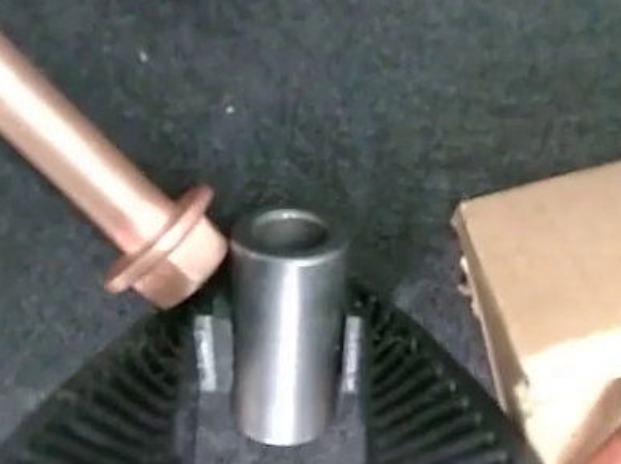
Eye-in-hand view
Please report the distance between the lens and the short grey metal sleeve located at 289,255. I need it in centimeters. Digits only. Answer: 10.6
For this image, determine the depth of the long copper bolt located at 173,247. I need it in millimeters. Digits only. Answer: 113
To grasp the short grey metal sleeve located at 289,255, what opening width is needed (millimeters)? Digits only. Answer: 17
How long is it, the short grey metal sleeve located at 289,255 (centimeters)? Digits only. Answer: 3.8
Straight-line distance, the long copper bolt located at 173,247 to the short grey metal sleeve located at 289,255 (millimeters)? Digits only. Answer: 19
